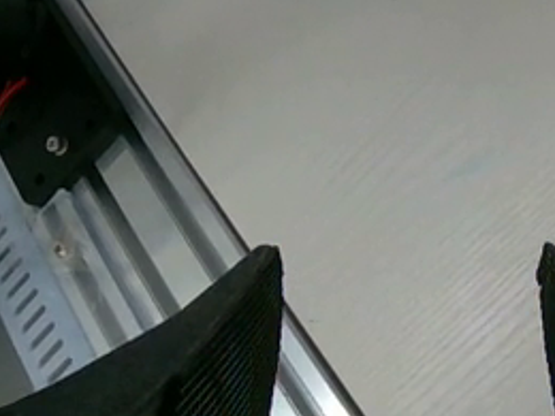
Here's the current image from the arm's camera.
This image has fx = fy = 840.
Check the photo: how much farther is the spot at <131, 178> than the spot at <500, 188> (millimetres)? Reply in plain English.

The spot at <131, 178> is more remote from the camera than the spot at <500, 188> by 110 mm.

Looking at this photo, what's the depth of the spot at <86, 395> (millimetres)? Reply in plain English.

Relative to the camera, the spot at <86, 395> sits at a depth of 90 mm.

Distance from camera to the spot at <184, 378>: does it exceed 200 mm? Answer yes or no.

No.

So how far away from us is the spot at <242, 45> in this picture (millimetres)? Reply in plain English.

By my estimate, the spot at <242, 45> is 406 mm from the camera.

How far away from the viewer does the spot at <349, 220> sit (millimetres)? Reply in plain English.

The camera sees the spot at <349, 220> at a depth of 354 mm.

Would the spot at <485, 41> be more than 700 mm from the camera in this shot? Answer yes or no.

No.

